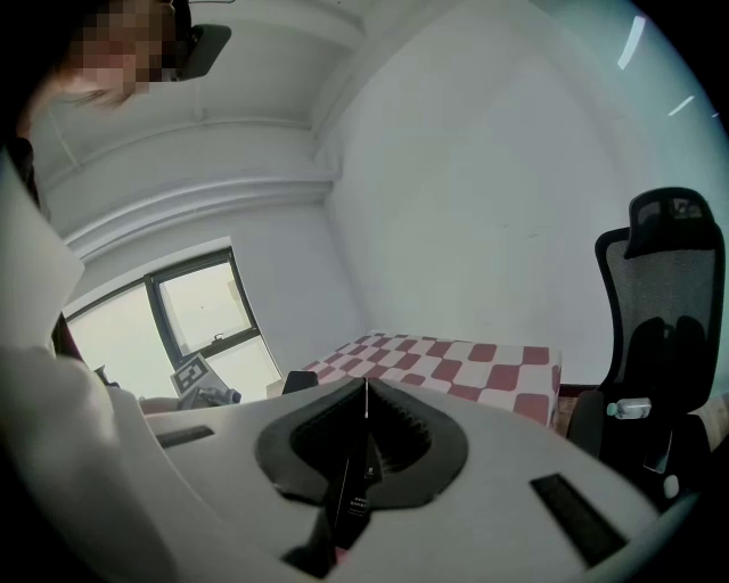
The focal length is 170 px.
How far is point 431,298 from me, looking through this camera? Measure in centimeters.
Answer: It's about 118.9 cm away.
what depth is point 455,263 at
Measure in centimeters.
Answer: Maybe 97.1 cm.
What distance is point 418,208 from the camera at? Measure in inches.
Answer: Depth: 40.2 in.
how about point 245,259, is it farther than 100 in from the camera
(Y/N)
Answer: N
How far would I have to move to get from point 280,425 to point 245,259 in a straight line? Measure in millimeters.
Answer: It comes to 1773 mm.
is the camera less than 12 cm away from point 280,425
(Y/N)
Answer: Y
